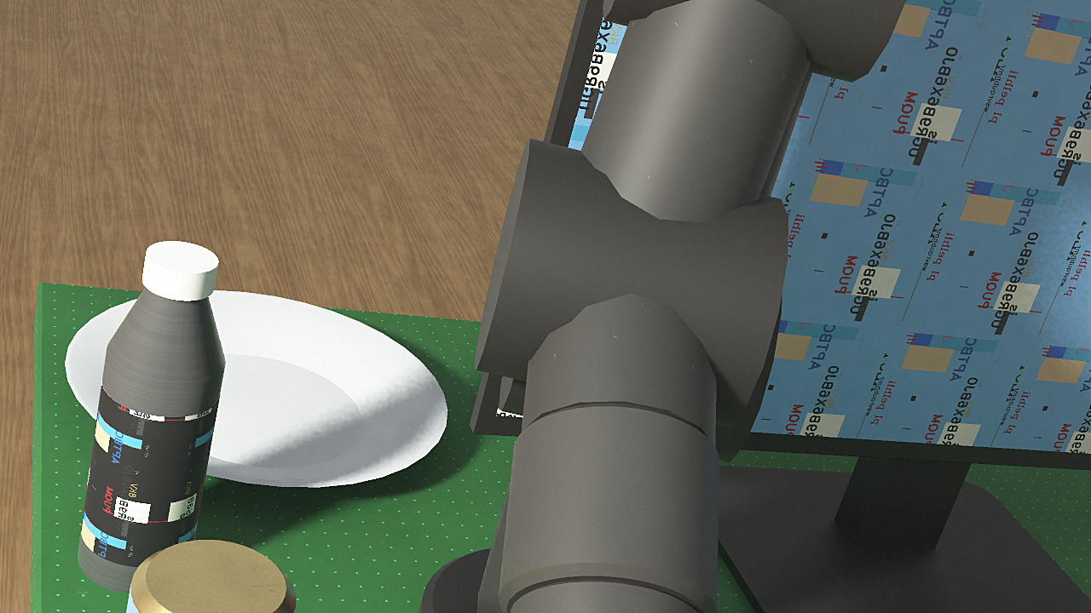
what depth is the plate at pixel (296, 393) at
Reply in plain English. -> 86.7 cm or so.
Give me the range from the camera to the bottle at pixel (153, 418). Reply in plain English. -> Roughly 64.3 cm from the viewpoint.
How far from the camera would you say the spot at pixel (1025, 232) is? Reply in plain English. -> Maybe 76.9 cm.
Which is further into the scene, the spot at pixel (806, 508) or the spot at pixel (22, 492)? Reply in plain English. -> The spot at pixel (22, 492) sits farther back.
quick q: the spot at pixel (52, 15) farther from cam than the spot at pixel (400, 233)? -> yes
